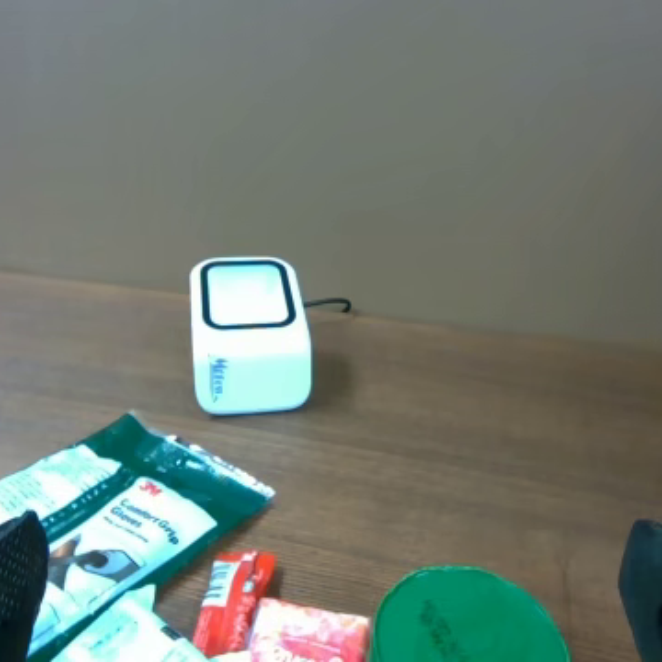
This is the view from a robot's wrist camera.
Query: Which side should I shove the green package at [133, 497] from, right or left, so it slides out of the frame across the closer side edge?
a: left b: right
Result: b
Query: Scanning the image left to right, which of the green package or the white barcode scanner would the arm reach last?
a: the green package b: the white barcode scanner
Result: b
